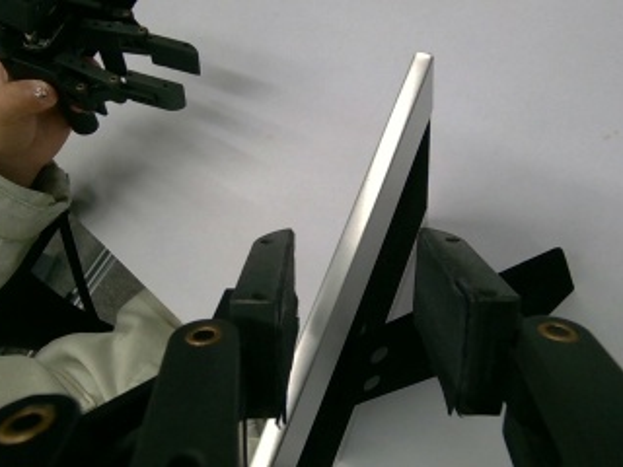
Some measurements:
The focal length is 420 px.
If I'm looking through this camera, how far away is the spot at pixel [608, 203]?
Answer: About 23.4 centimetres.
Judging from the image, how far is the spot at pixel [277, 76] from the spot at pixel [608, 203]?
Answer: About 29.1 centimetres.
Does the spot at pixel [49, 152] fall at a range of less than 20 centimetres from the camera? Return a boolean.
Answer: False
